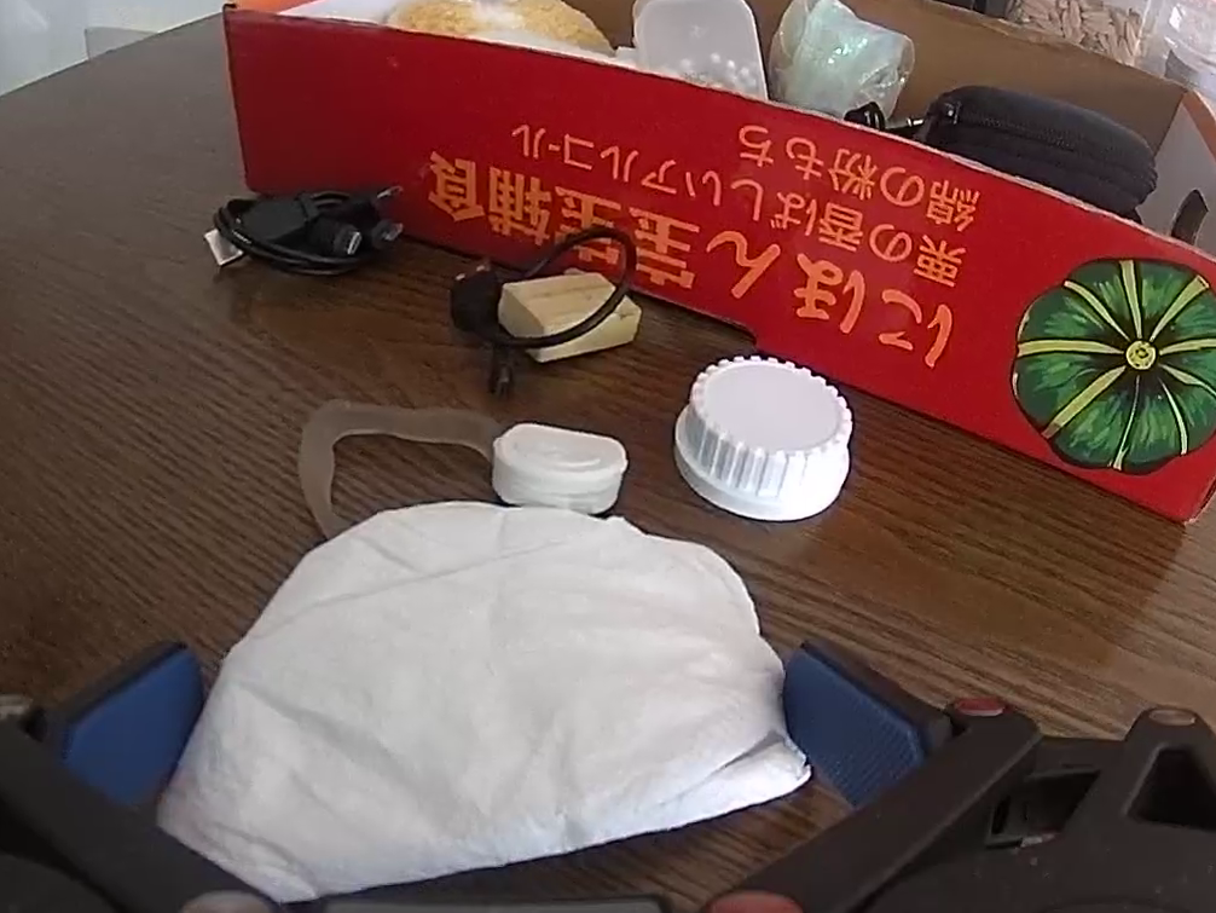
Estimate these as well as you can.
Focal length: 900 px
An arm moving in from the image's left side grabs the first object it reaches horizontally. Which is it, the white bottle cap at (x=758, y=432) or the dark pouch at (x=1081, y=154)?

the white bottle cap

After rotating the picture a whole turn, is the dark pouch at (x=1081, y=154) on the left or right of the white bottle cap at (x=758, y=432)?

right

